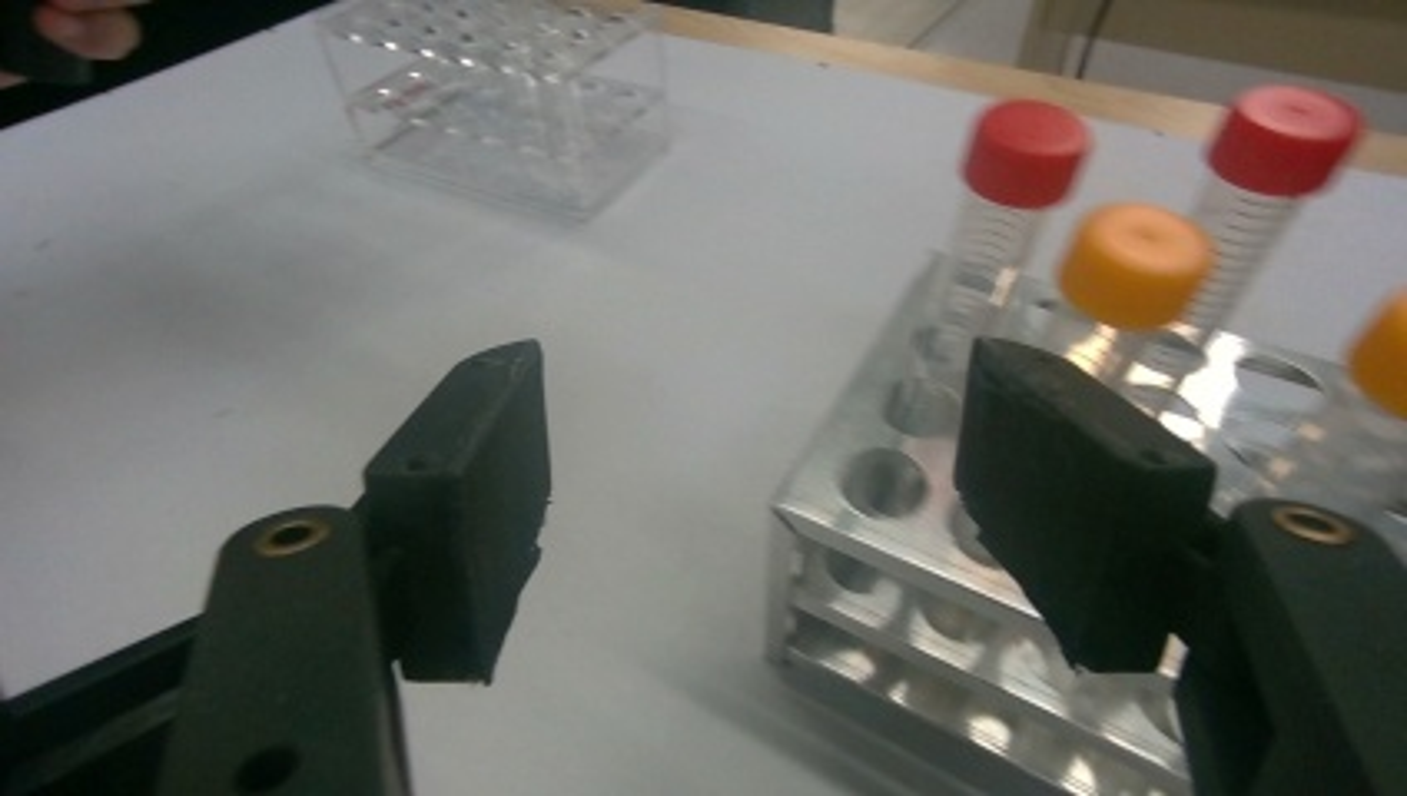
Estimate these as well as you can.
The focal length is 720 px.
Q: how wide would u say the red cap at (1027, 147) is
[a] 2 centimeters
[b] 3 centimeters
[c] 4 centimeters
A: [a] 2 centimeters
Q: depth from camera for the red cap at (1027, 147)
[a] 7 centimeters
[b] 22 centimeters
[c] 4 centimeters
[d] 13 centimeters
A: [d] 13 centimeters
